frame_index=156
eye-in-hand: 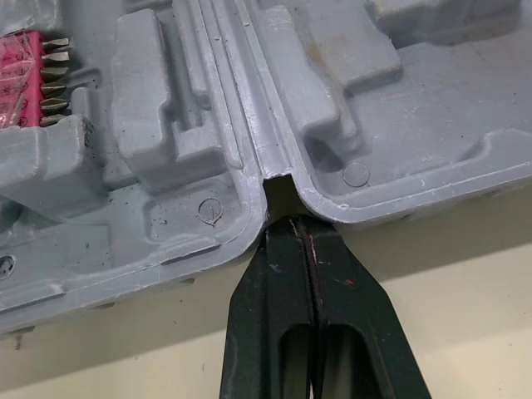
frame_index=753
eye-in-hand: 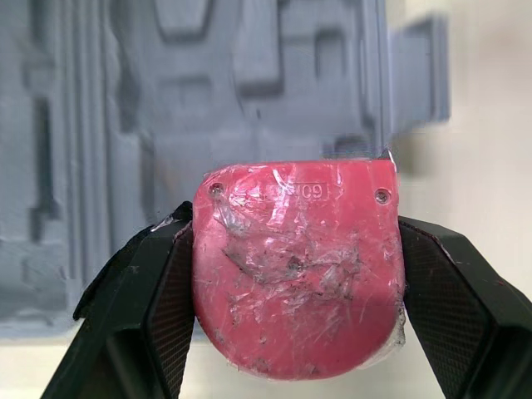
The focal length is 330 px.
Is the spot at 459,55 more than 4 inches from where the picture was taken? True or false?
true
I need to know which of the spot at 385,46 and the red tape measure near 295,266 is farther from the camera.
spot at 385,46
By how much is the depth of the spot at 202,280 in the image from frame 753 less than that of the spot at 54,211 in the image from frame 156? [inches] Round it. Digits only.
1
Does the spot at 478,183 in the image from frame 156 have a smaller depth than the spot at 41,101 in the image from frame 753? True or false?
true
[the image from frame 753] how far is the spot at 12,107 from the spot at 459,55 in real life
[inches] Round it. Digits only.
8
